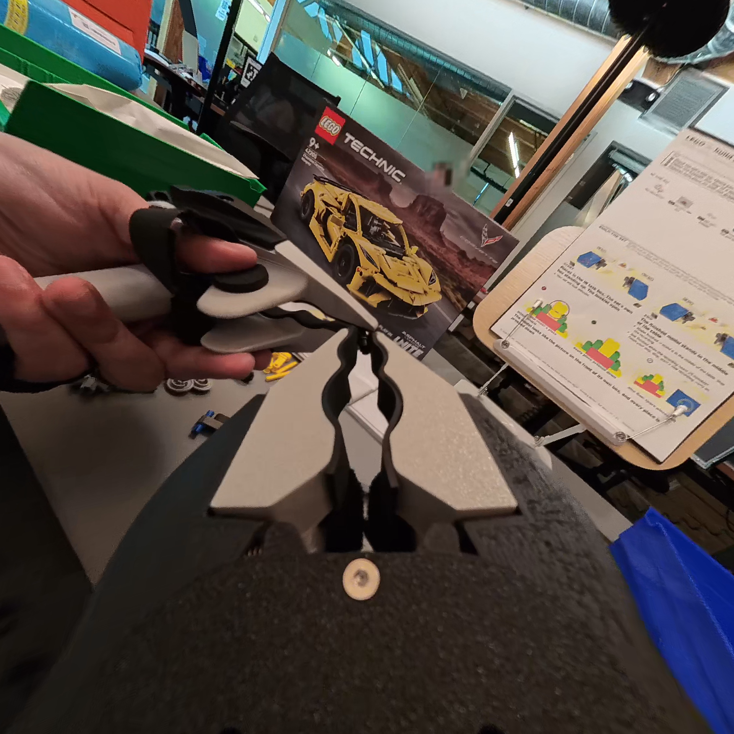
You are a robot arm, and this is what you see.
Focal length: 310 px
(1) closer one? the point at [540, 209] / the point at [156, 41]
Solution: point at [540, 209]
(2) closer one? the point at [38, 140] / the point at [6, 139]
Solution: point at [6, 139]
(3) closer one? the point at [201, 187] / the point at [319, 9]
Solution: point at [201, 187]
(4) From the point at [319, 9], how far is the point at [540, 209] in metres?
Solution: 4.249
